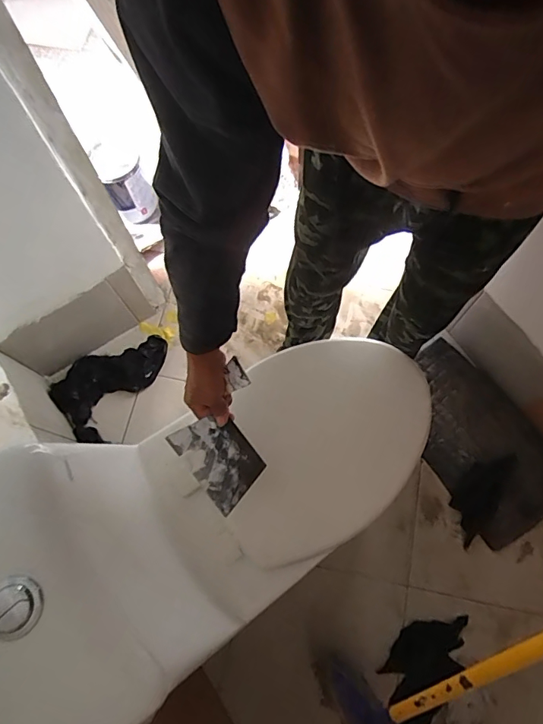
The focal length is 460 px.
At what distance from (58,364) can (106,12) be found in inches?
40.37

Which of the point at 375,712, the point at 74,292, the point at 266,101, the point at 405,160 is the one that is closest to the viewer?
the point at 266,101

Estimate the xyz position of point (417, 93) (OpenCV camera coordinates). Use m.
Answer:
(0.083, -0.153, 0.262)

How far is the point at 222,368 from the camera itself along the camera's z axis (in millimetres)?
698

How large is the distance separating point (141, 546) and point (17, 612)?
0.949 feet

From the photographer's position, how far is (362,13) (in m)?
0.221

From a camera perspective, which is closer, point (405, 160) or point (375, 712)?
point (405, 160)

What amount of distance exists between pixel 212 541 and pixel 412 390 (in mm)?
466

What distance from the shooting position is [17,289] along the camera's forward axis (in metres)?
1.171

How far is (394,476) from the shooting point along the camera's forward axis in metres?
0.854

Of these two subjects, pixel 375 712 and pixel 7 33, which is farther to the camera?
pixel 375 712

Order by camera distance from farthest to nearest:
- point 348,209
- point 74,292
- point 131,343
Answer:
point 131,343
point 74,292
point 348,209

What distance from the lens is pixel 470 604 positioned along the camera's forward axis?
3.880ft

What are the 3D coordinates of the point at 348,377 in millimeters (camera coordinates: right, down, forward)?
(150, 31, 901)

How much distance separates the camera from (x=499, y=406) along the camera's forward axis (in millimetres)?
1321

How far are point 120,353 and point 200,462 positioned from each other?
0.786 metres

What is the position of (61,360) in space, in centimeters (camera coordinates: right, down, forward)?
(-60.1, -0.4, 134.9)

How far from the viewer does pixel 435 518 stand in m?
1.250

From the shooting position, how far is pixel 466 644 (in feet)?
3.782

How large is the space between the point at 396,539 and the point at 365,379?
1.849 feet

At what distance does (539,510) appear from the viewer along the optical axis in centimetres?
126.1

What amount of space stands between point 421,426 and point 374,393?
10.7 centimetres

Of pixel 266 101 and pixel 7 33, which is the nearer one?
pixel 266 101
